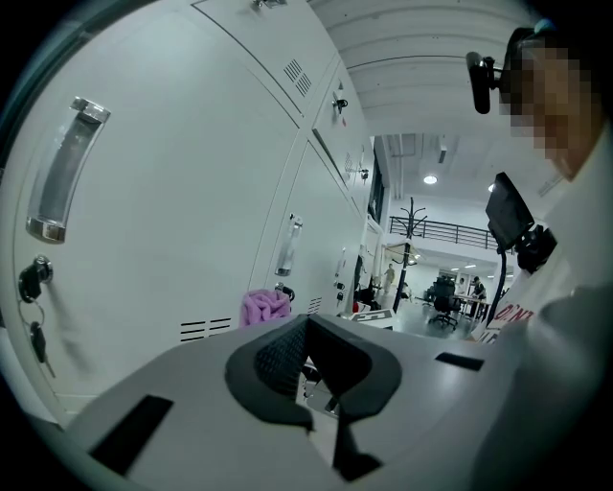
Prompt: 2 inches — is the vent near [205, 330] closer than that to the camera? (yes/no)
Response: No.

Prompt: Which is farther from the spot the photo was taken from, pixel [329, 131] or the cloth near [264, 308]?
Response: Pixel [329, 131].

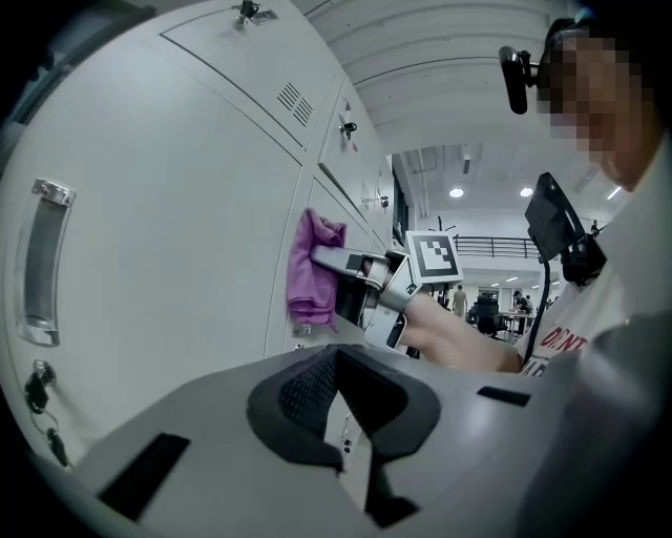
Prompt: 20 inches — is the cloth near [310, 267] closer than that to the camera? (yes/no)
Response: Yes.

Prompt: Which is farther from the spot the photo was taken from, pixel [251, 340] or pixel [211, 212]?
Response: Pixel [251, 340].

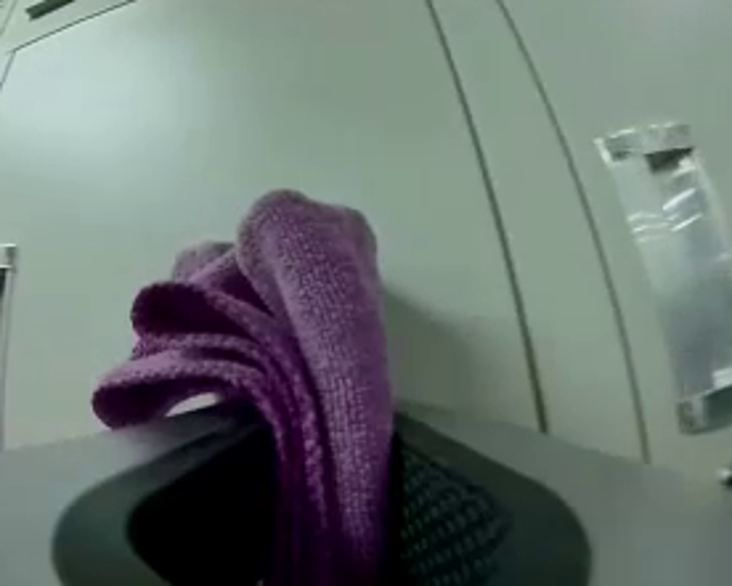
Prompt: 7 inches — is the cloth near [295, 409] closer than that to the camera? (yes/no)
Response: Yes.

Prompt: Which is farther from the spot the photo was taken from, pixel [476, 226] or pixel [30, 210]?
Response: Pixel [30, 210].

